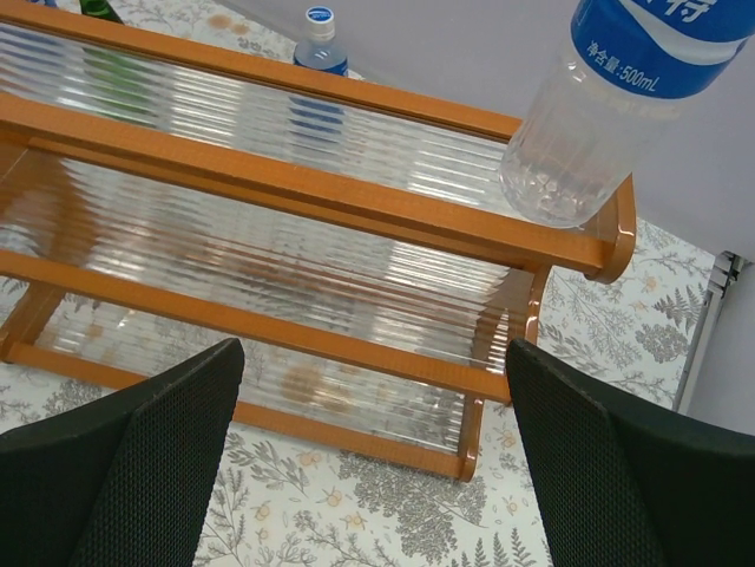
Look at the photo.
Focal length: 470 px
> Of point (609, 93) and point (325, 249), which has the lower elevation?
point (325, 249)
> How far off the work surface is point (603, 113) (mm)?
365
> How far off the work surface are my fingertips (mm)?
357
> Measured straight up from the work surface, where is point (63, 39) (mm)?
286
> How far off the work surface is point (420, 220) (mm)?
291
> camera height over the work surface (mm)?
497
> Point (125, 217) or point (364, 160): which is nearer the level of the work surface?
point (125, 217)
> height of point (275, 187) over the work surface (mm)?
291
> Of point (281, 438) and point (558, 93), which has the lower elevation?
point (281, 438)
